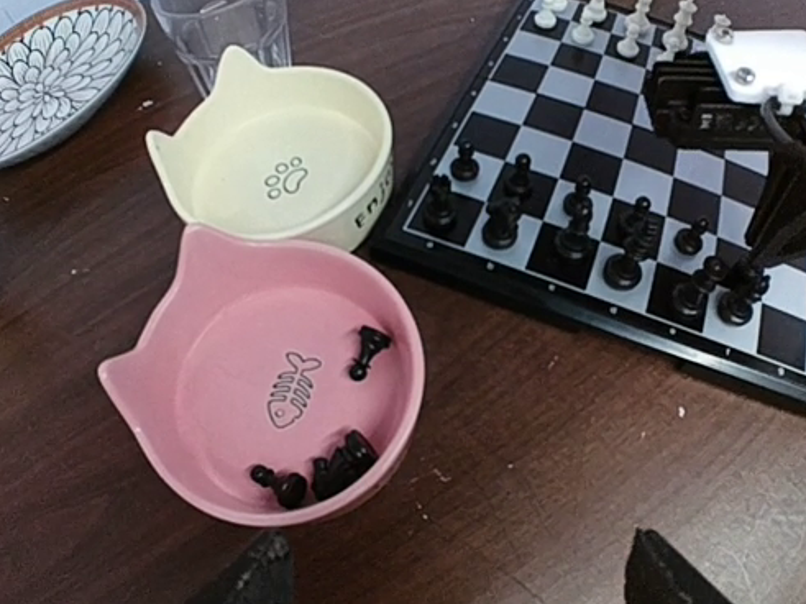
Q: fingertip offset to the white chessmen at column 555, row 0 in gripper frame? 7.1 cm right / 12.0 cm up / 37.1 cm forward
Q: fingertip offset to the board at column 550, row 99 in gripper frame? 5.6 cm right / 5.1 cm up / 28.6 cm forward
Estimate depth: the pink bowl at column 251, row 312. 25.8 cm
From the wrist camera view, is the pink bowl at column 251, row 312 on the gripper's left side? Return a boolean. true
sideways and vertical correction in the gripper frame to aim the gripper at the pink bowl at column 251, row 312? 10.2 cm left / 3.6 cm down
